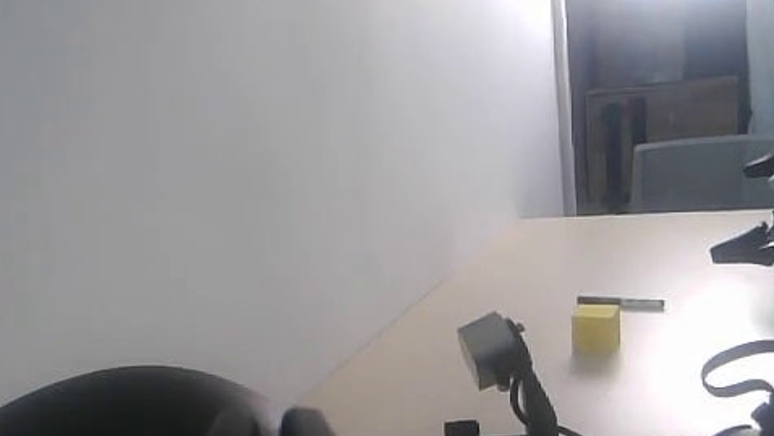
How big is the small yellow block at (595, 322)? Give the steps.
Physical span ≈ 7.2 cm
Endpoints: (595, 305), (595, 354)
Span in pixels = 354 - 305 = 49 px
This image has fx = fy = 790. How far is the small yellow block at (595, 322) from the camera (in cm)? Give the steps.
Distance from the camera = focal length × physical span / span in pixels = 790 × 7.2 / 49 = 116.1 cm
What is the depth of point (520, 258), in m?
1.678
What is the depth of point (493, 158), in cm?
176.7
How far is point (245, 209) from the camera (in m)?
1.038
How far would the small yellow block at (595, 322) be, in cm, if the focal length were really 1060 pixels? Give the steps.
Distance from the camera = focal length × physical span / span in pixels = 1060 × 7.2 / 49 = 155.8 cm
